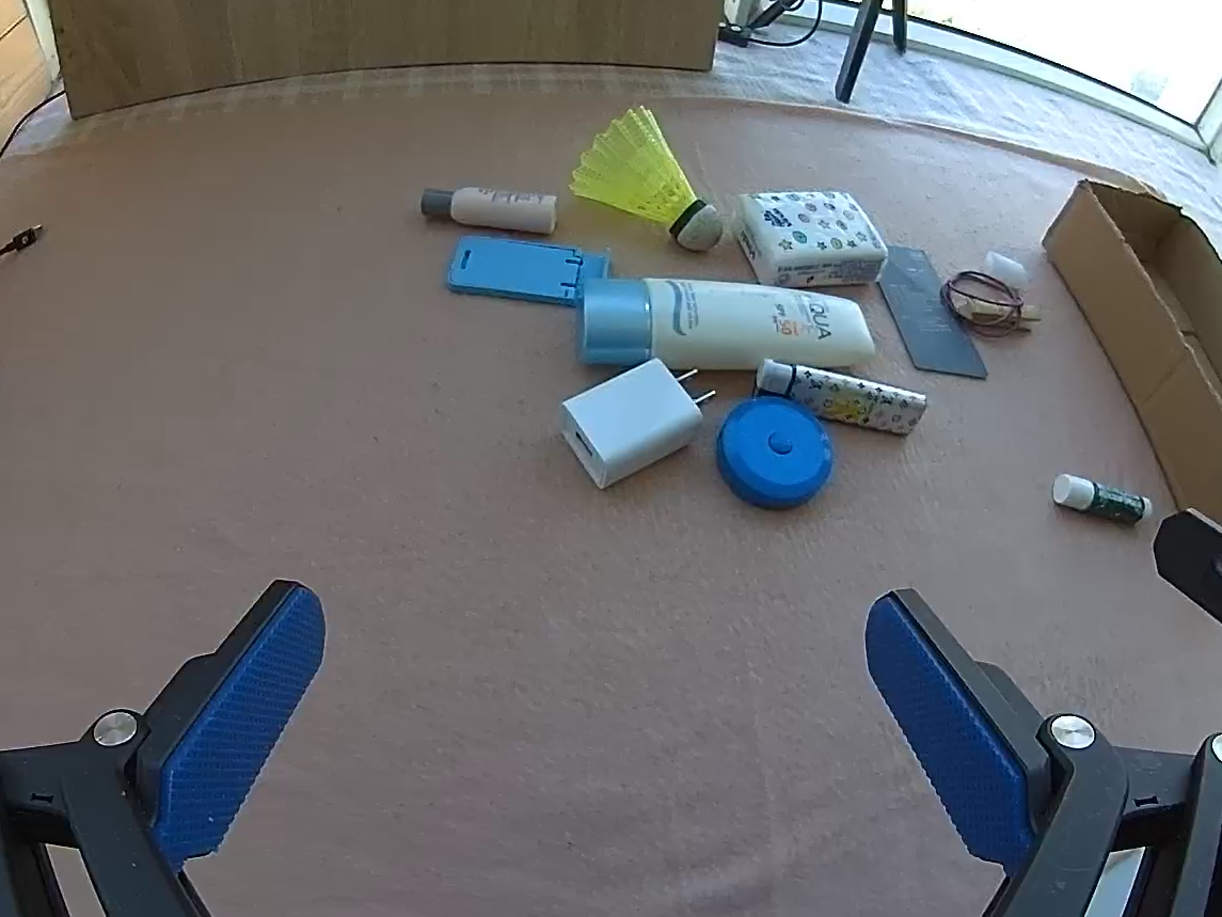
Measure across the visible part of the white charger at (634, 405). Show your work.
Real size ~ 3.7 cm
Edges: (618, 375), (661, 457)
Apparent size = sqrt((661 - 618)**2 + (457 - 375)**2) = 93 px
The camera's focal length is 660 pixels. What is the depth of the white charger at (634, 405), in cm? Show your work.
Distance = focal length * real size / apparent size = 660 * 3.7 / 93 = 26.3 cm
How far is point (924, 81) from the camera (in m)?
0.540
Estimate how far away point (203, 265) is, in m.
0.310
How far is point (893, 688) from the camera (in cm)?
9.3
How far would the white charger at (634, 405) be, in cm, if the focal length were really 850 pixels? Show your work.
Distance = focal length * real size / apparent size = 850 * 3.7 / 93 = 33.8 cm
